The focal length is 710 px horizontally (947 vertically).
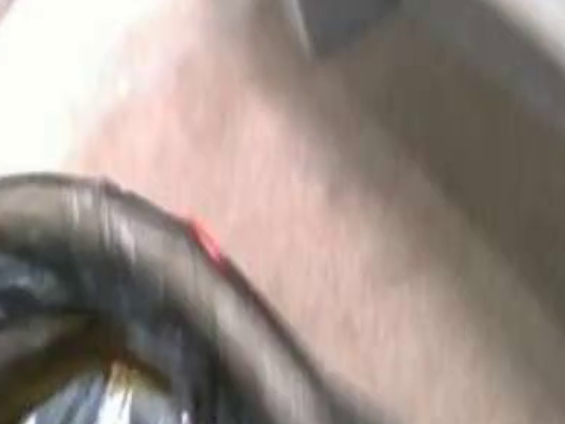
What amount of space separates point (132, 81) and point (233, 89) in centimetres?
13.7

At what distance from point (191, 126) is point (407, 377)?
0.34 m

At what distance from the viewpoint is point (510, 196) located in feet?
2.15

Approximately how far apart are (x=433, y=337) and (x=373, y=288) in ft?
0.22

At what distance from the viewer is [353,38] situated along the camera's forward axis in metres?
0.80

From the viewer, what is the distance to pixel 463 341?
602mm

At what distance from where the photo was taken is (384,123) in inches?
29.01

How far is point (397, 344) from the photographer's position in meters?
0.62

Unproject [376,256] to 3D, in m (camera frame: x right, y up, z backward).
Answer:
(0.087, -0.031, -0.668)

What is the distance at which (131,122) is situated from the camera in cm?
83.5

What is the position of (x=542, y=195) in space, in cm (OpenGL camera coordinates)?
(22.7, 1.0, -64.5)

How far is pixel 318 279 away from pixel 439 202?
0.12 metres

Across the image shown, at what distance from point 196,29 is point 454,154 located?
348 millimetres

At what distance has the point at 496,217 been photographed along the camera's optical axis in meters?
0.65

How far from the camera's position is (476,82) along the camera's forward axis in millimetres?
716

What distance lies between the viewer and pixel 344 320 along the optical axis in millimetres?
644

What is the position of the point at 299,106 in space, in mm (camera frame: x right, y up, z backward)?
(18, 86, -779)
